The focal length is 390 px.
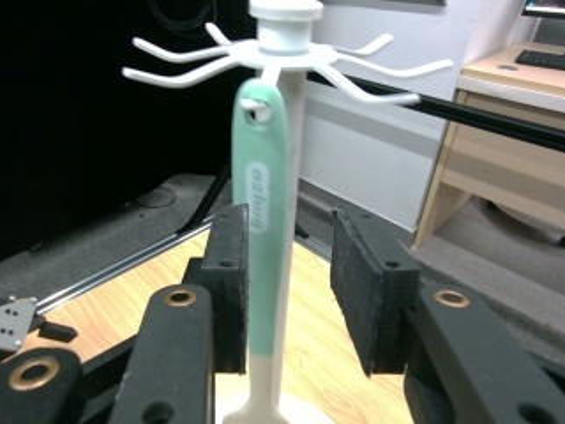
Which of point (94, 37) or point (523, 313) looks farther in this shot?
point (523, 313)

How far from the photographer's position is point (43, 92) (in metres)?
1.161

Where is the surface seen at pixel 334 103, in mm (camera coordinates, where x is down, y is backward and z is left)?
(-449, -1601, -213)

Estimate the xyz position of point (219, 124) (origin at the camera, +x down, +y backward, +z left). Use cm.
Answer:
(-42.3, -184.1, 30.4)

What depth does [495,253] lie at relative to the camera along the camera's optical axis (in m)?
1.657

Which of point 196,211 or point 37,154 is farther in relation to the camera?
point 196,211

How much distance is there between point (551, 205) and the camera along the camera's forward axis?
49.77 inches

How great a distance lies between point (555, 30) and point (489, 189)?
80.1 centimetres

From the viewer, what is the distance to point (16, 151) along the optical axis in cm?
117.9

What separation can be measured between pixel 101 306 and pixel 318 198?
4.684ft

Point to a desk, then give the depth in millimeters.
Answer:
(541, 179), 1252 millimeters

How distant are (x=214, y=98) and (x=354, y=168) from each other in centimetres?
70.3

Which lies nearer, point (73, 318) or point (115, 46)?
point (73, 318)

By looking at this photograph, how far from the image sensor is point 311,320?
1.846ft

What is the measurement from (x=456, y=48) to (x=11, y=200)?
60.33 inches

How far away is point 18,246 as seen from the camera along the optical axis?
4.373 ft

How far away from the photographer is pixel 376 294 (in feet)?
0.245

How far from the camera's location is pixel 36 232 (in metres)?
1.363

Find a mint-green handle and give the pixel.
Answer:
(263, 177)
